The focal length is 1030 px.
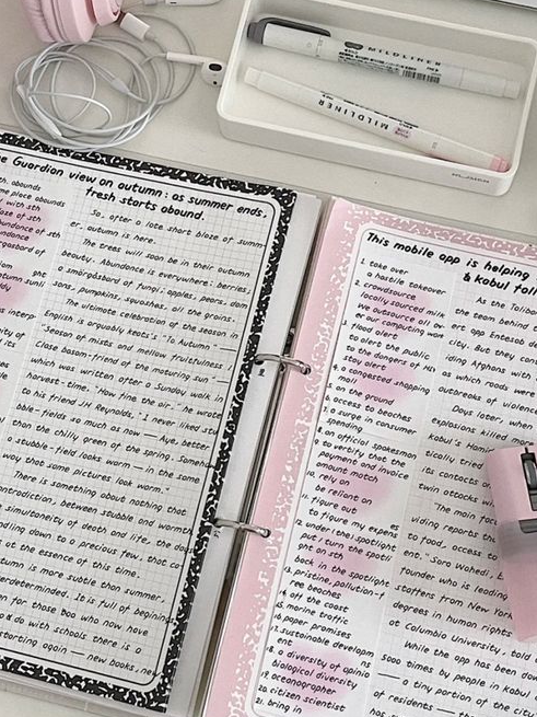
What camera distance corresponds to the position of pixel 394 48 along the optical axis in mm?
723

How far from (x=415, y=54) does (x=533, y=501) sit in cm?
32

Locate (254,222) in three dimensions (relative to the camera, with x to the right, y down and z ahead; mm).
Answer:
(-10, -92, 694)

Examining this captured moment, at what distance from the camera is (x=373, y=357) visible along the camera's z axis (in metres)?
0.67

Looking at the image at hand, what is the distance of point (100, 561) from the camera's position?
2.15 feet

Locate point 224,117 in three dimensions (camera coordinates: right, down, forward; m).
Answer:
(-0.03, -0.16, 0.68)

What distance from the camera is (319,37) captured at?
2.34 ft

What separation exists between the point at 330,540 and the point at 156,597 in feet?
0.37

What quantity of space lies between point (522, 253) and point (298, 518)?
228 mm

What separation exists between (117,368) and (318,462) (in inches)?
5.7

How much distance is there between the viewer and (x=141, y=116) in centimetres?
71

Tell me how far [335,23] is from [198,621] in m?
0.42

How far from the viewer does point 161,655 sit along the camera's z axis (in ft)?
2.09

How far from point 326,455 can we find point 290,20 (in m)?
0.31

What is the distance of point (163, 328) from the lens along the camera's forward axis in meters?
0.68

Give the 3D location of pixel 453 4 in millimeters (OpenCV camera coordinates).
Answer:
(132, -253, 729)

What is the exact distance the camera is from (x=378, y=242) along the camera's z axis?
69cm

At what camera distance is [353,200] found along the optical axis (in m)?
0.70
